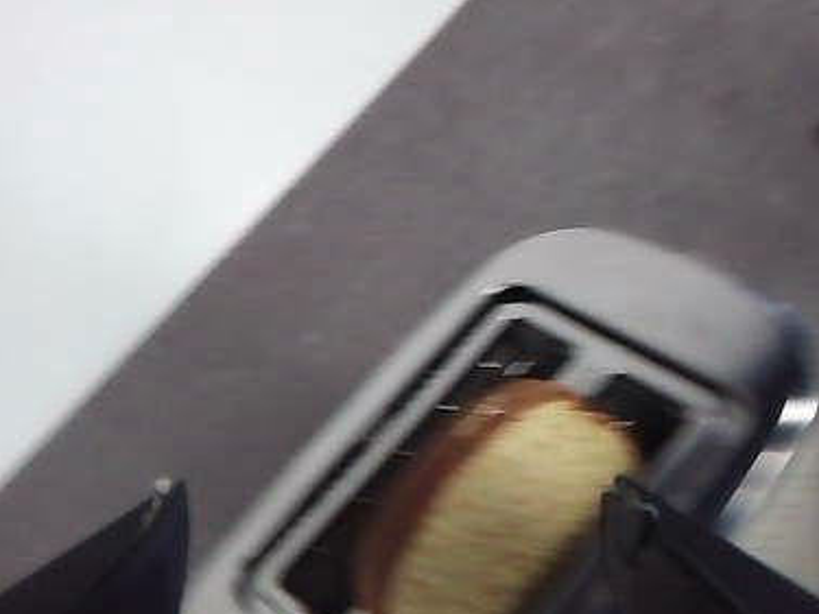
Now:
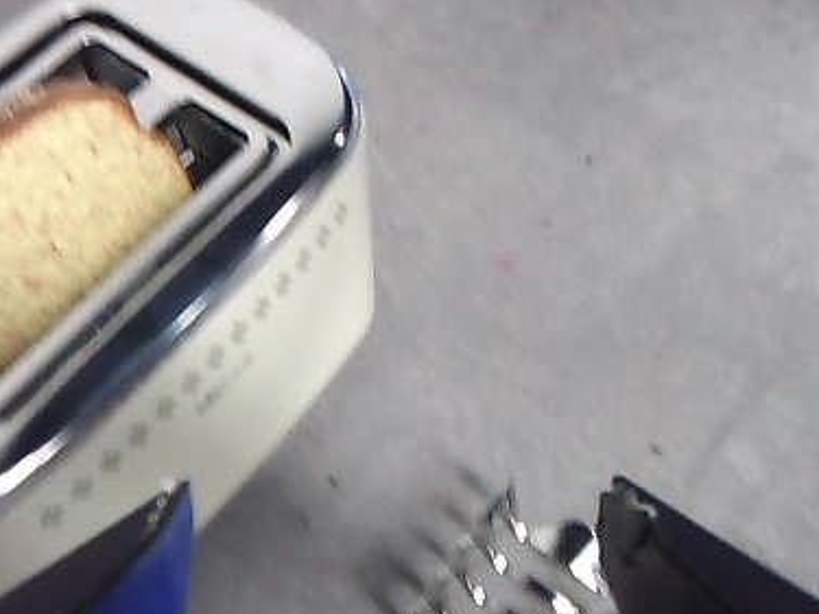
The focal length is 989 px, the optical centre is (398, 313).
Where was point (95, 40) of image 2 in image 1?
[520, 317]
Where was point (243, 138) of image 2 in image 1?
[685, 409]
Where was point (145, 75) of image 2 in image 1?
[574, 349]
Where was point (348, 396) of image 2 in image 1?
out of view
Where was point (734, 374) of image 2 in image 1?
out of view
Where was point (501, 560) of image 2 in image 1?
out of view
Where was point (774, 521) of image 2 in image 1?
out of view
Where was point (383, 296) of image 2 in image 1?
out of view
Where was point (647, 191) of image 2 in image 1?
out of view
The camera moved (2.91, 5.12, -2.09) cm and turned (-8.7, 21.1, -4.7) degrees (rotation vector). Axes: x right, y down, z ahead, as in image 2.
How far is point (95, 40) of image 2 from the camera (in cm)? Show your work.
Match in image 1: (520, 317)
Lens distortion: small
Without the rotation = (520, 317) rotated by (8.7, -21.1, 4.7) degrees = (155, 157)
Disparity in y = 157 - 40 = 117 px
Pixels from centre = 157 - 313 = -156 px
Depth = (focal length * move down - pixels from centre * move ahead) / disparity = (989 * 5.12 - (-156) * (-2.09)) / 117 = (5063.68 - 326.04) / 117 = 4737.64 / 117 = 40.5 cm
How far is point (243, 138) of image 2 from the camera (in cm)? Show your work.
Match in image 1: (685, 409)
Lens distortion: small
Without the rotation = (685, 409) rotated by (8.7, -21.1, 4.7) degrees = (310, 264)
Disparity in y = 264 - 138 = 126 px
Pixels from centre = 264 - 313 = -49 px
Depth = (focal length * move down - pixels from centre * move ahead) / disparity = (989 * 5.12 - (-49) * (-2.09)) / 126 = (5063.68 - 102.41) / 126 = 4961.27 / 126 = 39.4 cm
